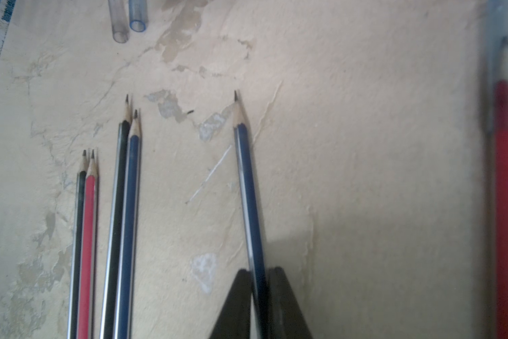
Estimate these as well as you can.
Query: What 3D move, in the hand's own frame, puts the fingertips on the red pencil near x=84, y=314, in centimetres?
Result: left 10.8, down 5.5, forward 2.1
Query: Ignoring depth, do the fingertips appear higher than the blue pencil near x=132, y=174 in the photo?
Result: no
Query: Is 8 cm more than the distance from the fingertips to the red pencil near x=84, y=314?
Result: no
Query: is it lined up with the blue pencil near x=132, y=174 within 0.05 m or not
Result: no
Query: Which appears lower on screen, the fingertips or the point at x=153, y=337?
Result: the point at x=153, y=337
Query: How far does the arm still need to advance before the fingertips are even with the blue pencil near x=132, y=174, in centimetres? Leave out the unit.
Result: 5.9
